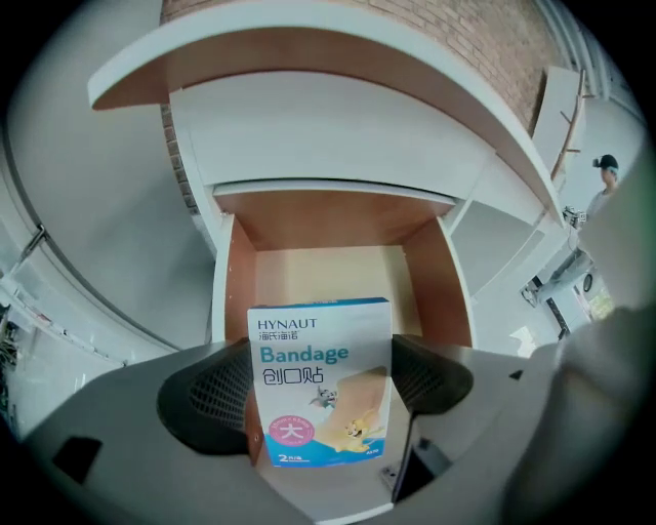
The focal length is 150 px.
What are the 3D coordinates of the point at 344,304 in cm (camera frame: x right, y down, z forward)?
(1.1, 2.6, 9.5)

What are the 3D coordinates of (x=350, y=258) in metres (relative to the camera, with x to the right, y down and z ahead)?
(0.036, -0.008, 0.253)

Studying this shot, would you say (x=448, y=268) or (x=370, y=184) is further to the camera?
(x=448, y=268)

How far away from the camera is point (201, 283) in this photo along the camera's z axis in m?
0.40

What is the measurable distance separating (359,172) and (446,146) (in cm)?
9.1

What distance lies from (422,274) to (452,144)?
0.19 metres

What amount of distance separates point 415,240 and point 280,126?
251 mm

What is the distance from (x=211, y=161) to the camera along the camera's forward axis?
8.9cm

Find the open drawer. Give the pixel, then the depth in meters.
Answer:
[233, 279], 0.145 meters

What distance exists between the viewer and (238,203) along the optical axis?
0.440ft

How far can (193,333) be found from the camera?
35.0 cm

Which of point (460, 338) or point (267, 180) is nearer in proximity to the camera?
point (267, 180)

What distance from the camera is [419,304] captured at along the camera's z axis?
23.8cm

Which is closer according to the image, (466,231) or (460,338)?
(460,338)

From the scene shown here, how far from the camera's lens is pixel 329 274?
240 mm

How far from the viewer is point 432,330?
20.9cm

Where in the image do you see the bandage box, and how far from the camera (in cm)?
[319, 354], 8.8 cm

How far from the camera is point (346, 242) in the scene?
24.7cm

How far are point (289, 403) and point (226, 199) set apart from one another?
17.4 centimetres
